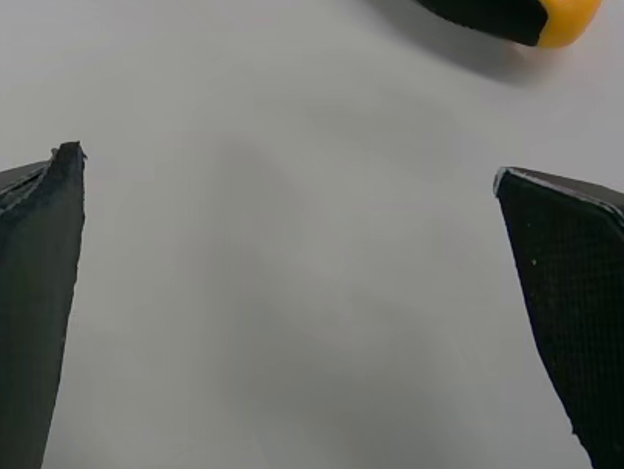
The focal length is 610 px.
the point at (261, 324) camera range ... 13 cm
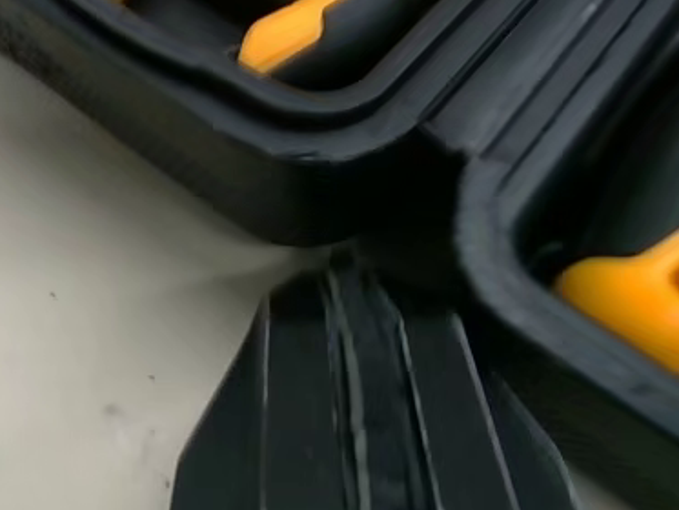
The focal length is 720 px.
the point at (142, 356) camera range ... 10 cm
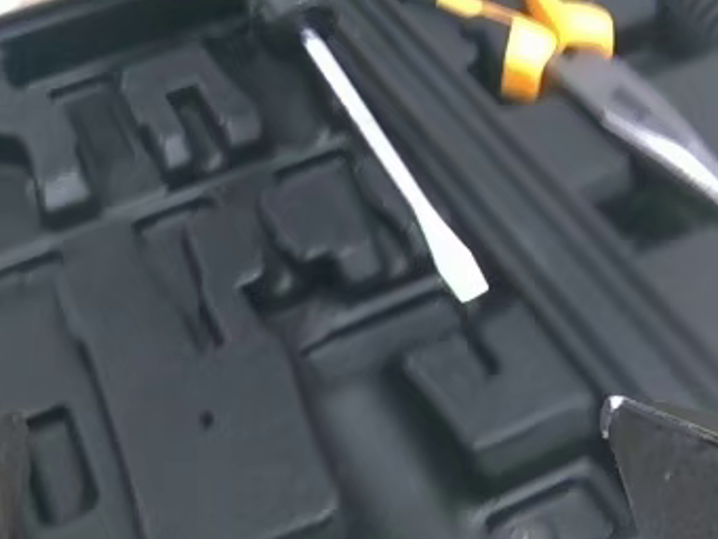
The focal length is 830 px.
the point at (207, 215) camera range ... 21 cm
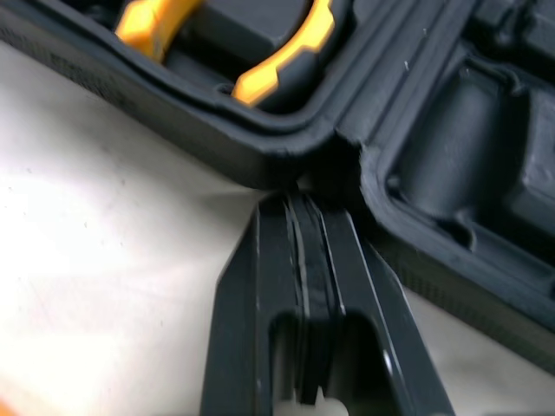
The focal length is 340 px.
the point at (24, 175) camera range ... 9 cm
